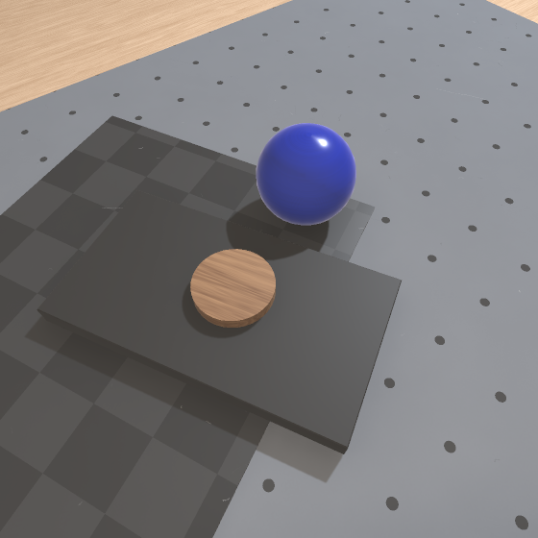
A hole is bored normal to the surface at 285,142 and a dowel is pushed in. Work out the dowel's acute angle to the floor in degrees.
65°.

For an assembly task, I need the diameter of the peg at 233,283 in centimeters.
4 cm.

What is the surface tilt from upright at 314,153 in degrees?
67°.

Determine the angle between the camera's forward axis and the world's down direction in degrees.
34°.

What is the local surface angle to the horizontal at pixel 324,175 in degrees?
50°.

